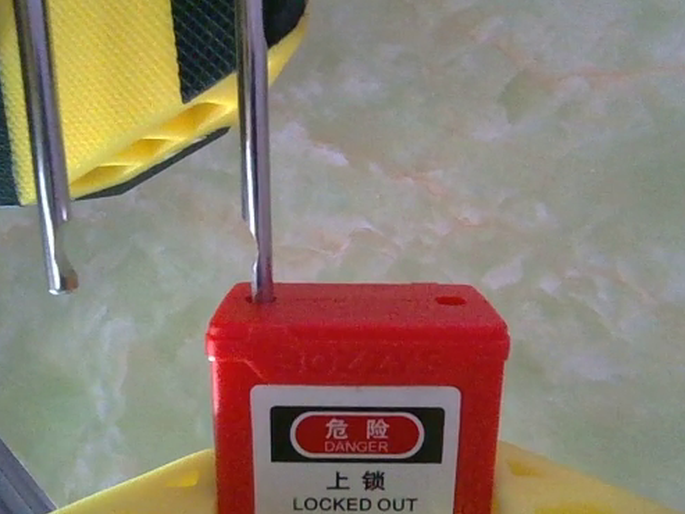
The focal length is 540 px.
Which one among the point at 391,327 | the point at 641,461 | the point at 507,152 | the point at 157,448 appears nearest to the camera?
the point at 391,327

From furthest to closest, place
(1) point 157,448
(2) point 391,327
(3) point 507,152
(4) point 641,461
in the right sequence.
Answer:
(1) point 157,448, (3) point 507,152, (4) point 641,461, (2) point 391,327

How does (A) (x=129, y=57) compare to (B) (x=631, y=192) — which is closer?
(A) (x=129, y=57)

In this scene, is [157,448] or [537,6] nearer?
[537,6]

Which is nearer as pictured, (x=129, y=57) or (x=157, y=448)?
(x=129, y=57)

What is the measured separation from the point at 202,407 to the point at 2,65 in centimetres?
15.4

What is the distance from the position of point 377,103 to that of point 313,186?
41mm

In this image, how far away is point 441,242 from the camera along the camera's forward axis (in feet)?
0.63

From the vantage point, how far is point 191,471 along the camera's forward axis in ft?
0.26

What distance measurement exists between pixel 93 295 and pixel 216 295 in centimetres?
6.9

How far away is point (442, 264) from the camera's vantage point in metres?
0.19

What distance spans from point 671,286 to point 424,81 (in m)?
0.11

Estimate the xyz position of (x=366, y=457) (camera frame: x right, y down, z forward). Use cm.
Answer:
(0.3, 2.6, 7.0)

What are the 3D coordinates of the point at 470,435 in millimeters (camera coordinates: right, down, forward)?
(17, 23, 70)

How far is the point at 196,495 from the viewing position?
0.07 meters

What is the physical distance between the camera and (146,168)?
0.11 m

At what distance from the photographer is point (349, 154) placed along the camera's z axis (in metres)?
0.21

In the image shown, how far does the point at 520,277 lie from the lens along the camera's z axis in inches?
7.08

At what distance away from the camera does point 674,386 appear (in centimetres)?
15.6

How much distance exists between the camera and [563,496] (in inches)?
2.75

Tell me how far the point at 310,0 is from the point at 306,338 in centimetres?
21.2

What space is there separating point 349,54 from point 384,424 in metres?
0.19

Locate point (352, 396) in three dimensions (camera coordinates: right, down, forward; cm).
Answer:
(0.1, 1.8, 6.9)
